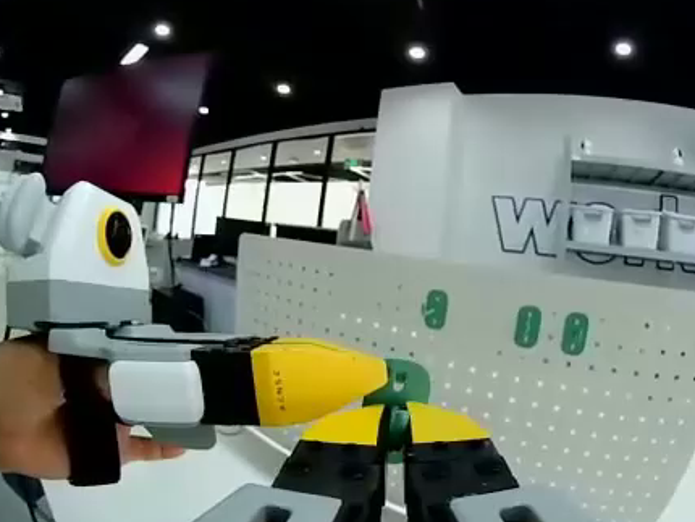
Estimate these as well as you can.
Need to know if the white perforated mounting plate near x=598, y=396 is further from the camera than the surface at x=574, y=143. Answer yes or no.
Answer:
no
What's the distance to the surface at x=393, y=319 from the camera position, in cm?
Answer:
40.5 cm
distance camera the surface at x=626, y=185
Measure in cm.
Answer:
191.6 cm
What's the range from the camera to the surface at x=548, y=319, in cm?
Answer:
29.8 cm
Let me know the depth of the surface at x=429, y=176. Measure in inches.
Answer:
104.1 in
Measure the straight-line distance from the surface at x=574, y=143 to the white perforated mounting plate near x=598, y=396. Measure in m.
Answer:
2.661 m
